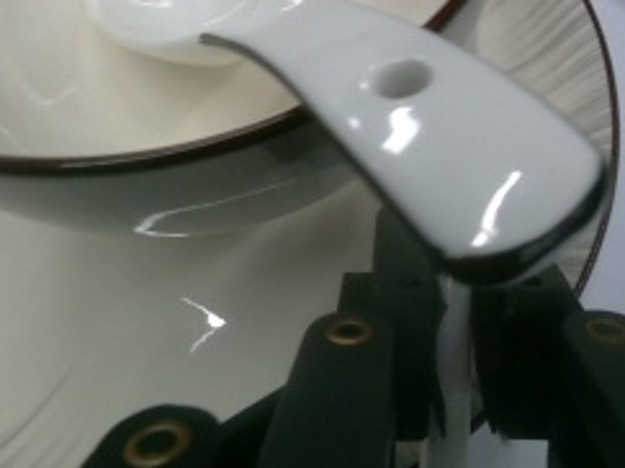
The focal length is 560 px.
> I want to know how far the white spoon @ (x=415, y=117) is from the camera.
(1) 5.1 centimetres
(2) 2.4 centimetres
(1) 5.1 centimetres
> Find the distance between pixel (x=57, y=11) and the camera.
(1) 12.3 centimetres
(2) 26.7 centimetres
(1) 12.3 centimetres
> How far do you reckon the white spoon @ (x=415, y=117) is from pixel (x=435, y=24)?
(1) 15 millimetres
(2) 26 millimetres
(2) 26 millimetres
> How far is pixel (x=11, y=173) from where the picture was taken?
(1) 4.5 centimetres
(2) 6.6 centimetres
(2) 6.6 centimetres
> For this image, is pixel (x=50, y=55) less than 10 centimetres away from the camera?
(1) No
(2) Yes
(1) No
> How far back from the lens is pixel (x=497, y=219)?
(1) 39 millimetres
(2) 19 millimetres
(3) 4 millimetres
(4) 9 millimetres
(1) 39 millimetres
